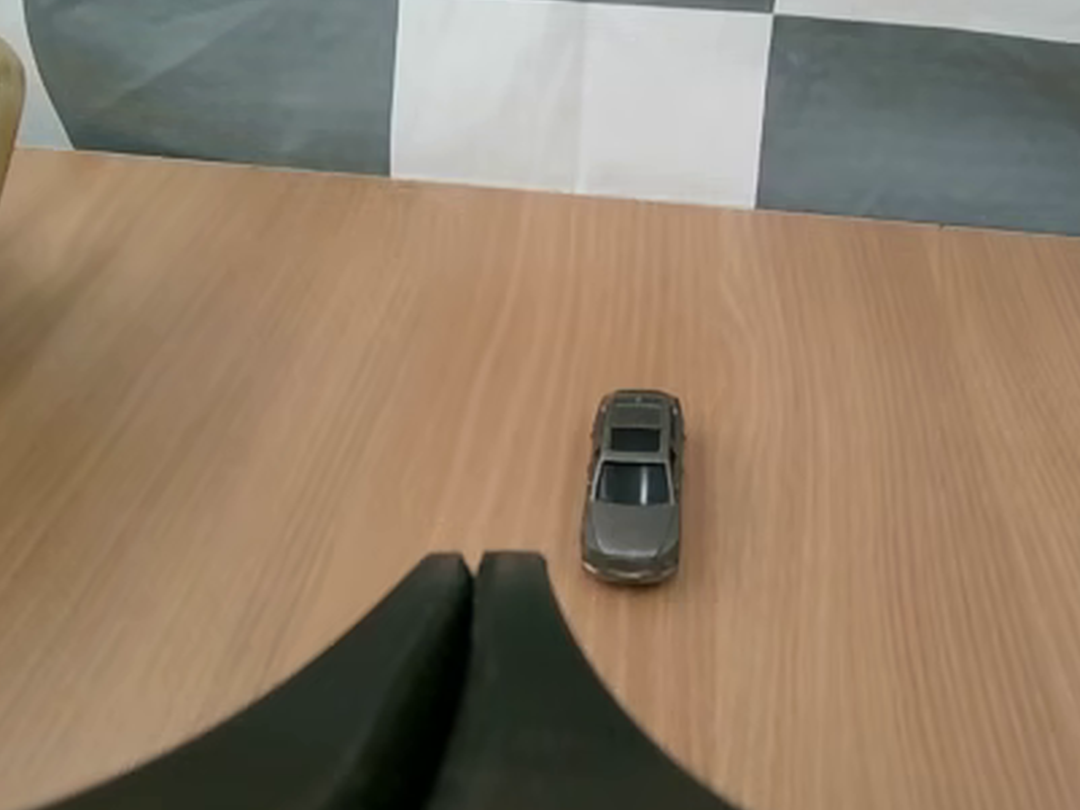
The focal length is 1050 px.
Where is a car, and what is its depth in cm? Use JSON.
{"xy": [631, 523], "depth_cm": 27.1}
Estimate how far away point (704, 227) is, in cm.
42.8
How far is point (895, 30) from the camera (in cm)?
41.5
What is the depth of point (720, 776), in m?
0.231
